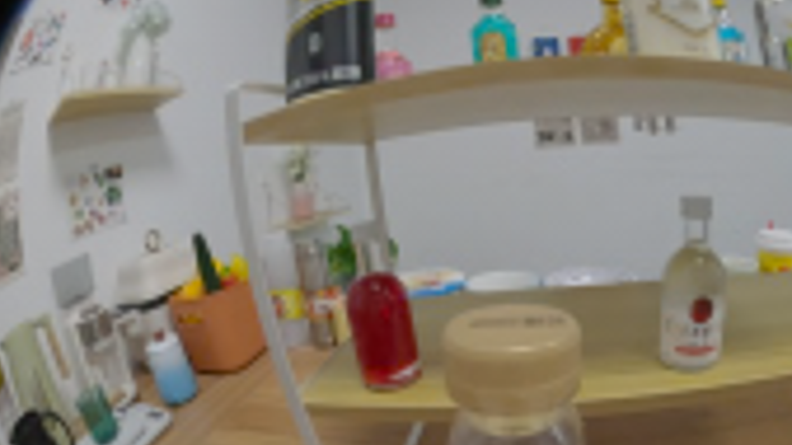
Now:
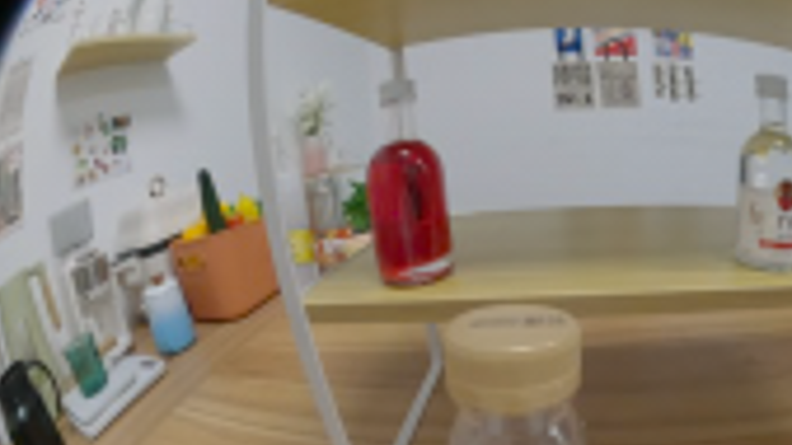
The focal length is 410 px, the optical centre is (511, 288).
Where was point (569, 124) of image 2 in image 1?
[549, 162]
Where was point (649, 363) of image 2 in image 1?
[610, 418]
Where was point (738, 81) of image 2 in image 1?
hidden
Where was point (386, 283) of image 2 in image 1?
[367, 386]
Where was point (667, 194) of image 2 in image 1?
[648, 227]
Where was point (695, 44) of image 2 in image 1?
hidden
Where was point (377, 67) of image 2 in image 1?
hidden
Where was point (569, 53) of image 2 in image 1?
hidden
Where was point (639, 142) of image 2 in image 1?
[619, 178]
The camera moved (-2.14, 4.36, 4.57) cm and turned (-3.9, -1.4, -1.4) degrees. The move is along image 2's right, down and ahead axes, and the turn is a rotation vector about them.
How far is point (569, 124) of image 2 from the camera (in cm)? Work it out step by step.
Match in image 1: (549, 162)
Lens distortion: too large to triangulate
Estimated depth: about 183.1 cm
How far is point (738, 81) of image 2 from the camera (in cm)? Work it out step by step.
Match in image 1: hidden, so can't triangulate
Estimated depth: about 163.8 cm
